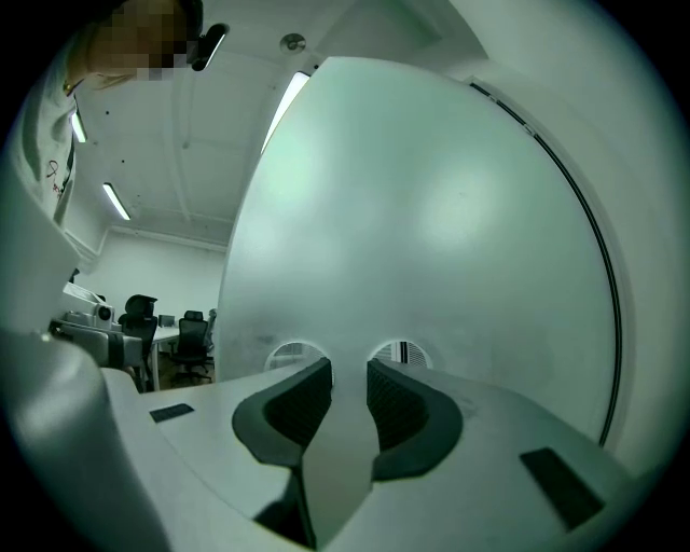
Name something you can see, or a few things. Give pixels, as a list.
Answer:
- door handle (343,432)

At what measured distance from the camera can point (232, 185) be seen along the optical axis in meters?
2.48

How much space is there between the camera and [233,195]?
2.68 metres

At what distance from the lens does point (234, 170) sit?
87.36 inches
